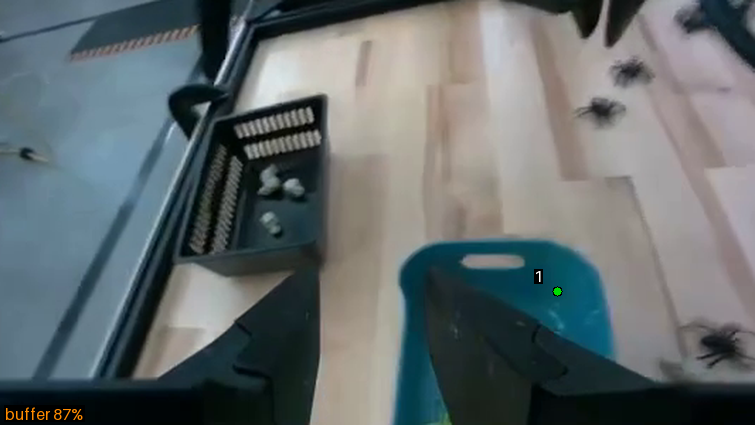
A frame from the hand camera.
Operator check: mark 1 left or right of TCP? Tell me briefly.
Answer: To bring the tool in line with mark 1, nudge it right.
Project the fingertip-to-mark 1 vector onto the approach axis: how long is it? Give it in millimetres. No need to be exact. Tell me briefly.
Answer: Looking down the gripper's axis, the fingertips are behind mark 1 by 132 mm.
